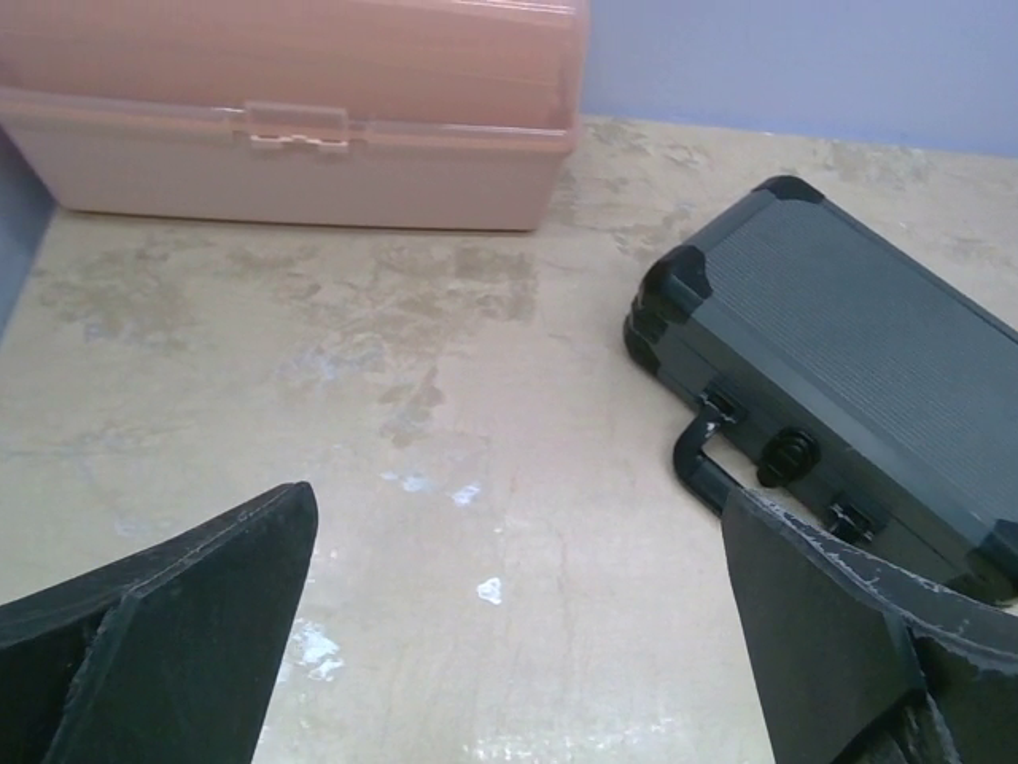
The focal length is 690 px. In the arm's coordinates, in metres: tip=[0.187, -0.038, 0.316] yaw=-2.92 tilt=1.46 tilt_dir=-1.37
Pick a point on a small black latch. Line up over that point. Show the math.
Small black latch: at (789, 457)
Going straight down, the gripper lands at: (451, 731)
Error right in the image ~ 0.223 m
Error up in the image ~ 0.175 m
Image right, in the arm's axes = (cos(yaw), sin(yaw)) = (cos(-2.92), sin(-2.92)) = (-0.976, -0.220)
Image up, in the arm's axes = (-sin(yaw), cos(yaw)) = (0.220, -0.976)
Move = error right * image right + error up * image up = 0.223 * (-0.976, -0.220) + 0.175 * (0.220, -0.976) = (-0.179, -0.220) m
Goal = tip + move = (0.187, -0.038) + (-0.179, -0.220) = (0.008, -0.258) m
Length of the move = sqrt((-0.179)**2 + (-0.220)**2) = 0.284 m
Lined up before moving (within 0.02 m)? 0.284 >= 0.02, so no
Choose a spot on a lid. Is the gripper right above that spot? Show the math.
Lid: at (442, 62)
Going straight down, the gripper lands at: (451, 731)
Error right in the image ~ -0.049 m
Error up in the image ~ 0.394 m
Image right, in the arm's axes = (cos(yaw), sin(yaw)) = (cos(-2.92), sin(-2.92)) = (-0.976, -0.220)
Image up, in the arm's axes = (-sin(yaw), cos(yaw)) = (0.220, -0.976)
Move = error right * image right + error up * image up = -0.049 * (-0.976, -0.220) + 0.394 * (0.220, -0.976) = (0.135, -0.374) m
Goal = tip + move = (0.187, -0.038) + (0.135, -0.374) = (0.322, -0.412) m
Length of the move = sqrt(0.135**2 + (-0.374)**2) = 0.398 m
Lined up (within 0.02 m)? 0.398 >= 0.02, so no
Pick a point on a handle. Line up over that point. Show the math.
Handle: at (705, 478)
Going straight down, the gripper lands at: (451, 731)
Error right in the image ~ 0.171 m
Error up in the image ~ 0.171 m
Image right, in the arm's axes = (cos(yaw), sin(yaw)) = (cos(-2.92), sin(-2.92)) = (-0.976, -0.220)
Image up, in the arm's axes = (-sin(yaw), cos(yaw)) = (0.220, -0.976)
Move = error right * image right + error up * image up = 0.171 * (-0.976, -0.220) + 0.171 * (0.220, -0.976) = (-0.129, -0.205) m
Goal = tip + move = (0.187, -0.038) + (-0.129, -0.205) = (0.058, -0.243) m
Length of the move = sqrt((-0.129)**2 + (-0.205)**2) = 0.242 m
Lined up before moving (within 0.02 m)? 0.242 >= 0.02, so no
